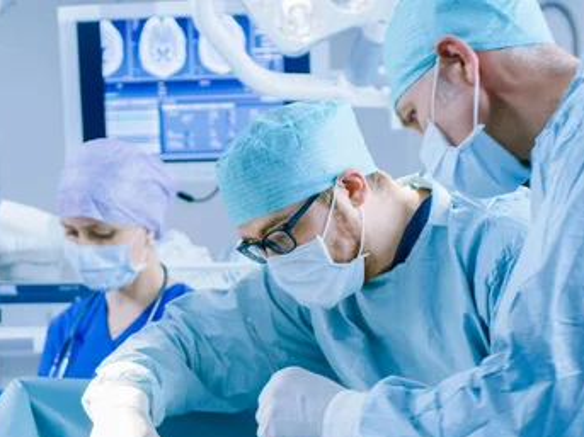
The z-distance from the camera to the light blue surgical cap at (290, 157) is 233 centimeters.
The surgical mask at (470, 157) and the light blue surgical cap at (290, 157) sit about 36 centimeters from each other.
